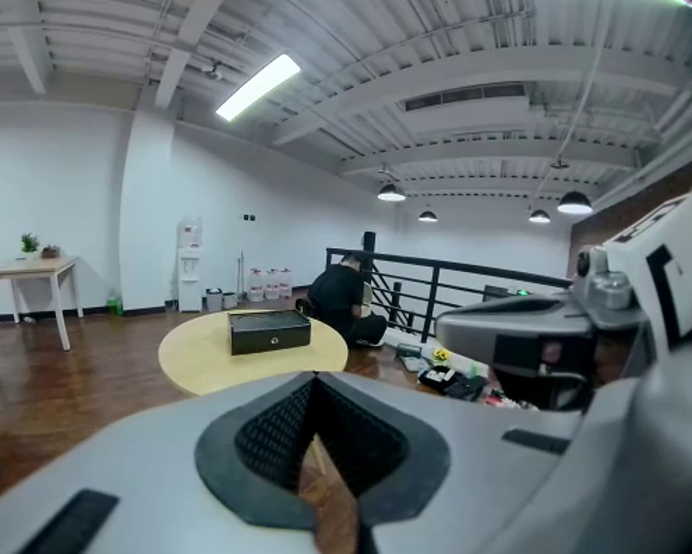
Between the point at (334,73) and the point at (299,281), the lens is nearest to the point at (334,73).
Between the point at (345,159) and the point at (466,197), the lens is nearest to the point at (345,159).
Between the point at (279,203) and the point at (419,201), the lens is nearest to the point at (279,203).
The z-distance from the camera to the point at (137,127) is one hundred thirty-seven centimetres.
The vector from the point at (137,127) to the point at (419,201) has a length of six hundred sixty-three centimetres.
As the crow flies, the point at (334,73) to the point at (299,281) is three hundred thirty-seven centimetres.
